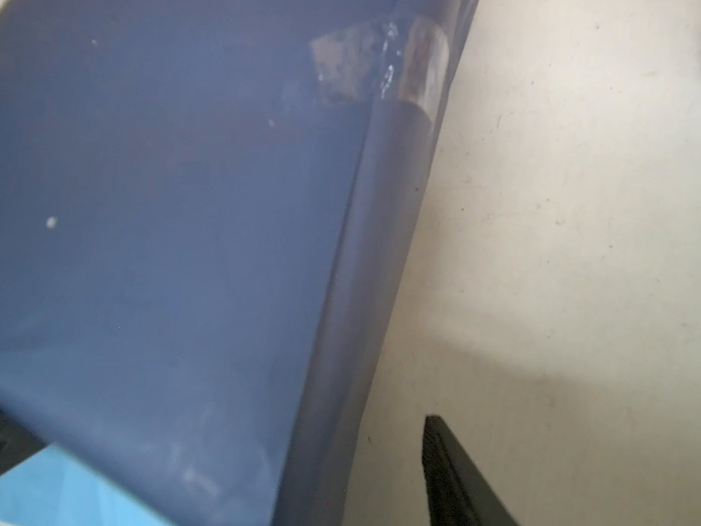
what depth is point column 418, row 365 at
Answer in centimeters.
about 11.8cm
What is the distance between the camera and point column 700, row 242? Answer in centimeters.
about 11.1cm
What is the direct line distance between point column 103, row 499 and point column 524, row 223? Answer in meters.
about 0.186m
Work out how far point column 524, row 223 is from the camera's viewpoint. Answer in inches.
about 4.9in
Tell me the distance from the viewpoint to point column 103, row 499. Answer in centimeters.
about 11.7cm
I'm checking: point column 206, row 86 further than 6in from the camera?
no
